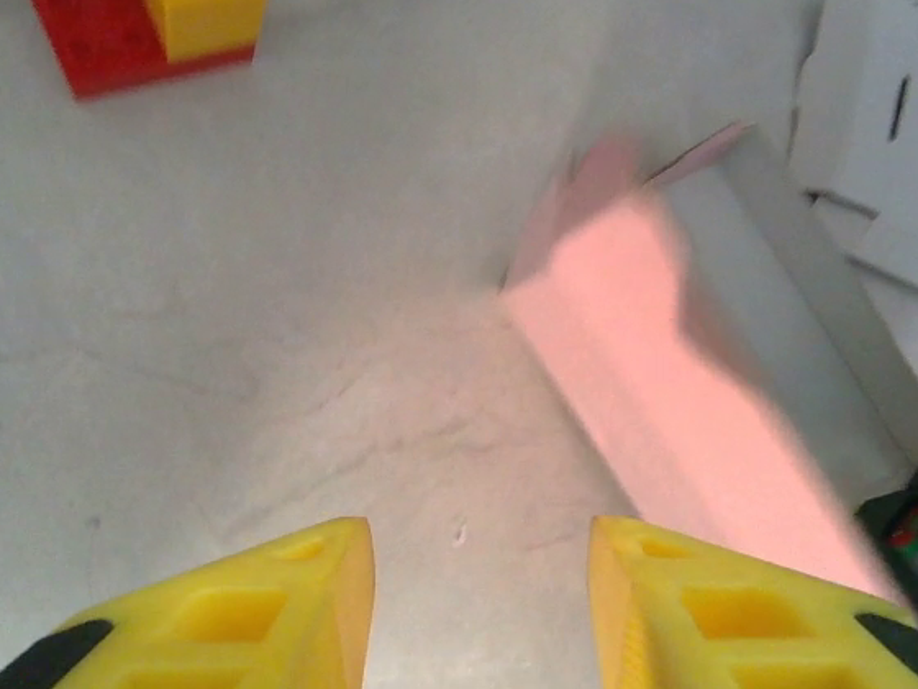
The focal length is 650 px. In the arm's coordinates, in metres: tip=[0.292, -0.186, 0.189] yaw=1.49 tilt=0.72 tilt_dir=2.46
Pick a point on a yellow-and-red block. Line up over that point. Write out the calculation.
Yellow-and-red block: at (184, 13)
Going straight down, the gripper lands at: (279, 448)
Gap right in the picture ≈ -0.042 m
Gap up in the picture ≈ 0.135 m
Picture right, in the arm's axes = (cos(yaw), sin(yaw)) = (cos(1.49), sin(1.49)) = (0.081, 0.997)
Picture up, in the arm's axes = (-sin(yaw), cos(yaw)) = (-0.997, 0.081)
Move = gap right × picture right + gap up × picture up = -0.042 × (0.081, 0.997) + 0.135 × (-0.997, 0.081) = (-0.138, -0.031) m
New position = tip + move = (0.292, -0.186) + (-0.138, -0.031) = (0.154, -0.217) m
Distance to move = √((-0.138)² + (-0.031)²) = 0.141 m
Lined up to begin with (within 0.02 m)? 0.141 ≥ 0.02, so no
